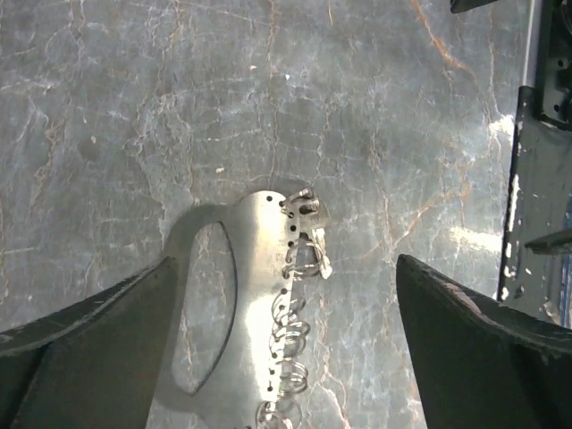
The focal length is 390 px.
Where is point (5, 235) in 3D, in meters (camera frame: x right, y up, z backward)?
(-0.152, -0.011, -0.209)

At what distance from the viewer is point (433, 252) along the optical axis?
0.28m

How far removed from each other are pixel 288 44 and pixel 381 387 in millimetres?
242

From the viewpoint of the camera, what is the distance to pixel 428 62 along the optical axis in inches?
11.53

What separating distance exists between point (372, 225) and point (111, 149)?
0.571 feet

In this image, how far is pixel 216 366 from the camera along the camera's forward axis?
233 mm

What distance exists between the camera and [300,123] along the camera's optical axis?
26.0 centimetres

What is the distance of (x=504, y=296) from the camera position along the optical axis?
0.29 meters

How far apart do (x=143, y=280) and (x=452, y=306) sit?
0.09 metres

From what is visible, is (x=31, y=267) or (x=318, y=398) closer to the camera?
(x=31, y=267)

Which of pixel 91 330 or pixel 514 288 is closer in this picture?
pixel 91 330

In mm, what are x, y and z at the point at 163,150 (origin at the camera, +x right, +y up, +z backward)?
(-75, 39, -235)

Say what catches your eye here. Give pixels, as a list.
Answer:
- keyring (290,341)

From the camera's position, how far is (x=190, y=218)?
0.24 m

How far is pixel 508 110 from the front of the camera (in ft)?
1.02

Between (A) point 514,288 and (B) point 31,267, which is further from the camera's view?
(A) point 514,288

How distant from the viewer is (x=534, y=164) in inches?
12.27

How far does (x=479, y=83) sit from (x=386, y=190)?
0.12 m
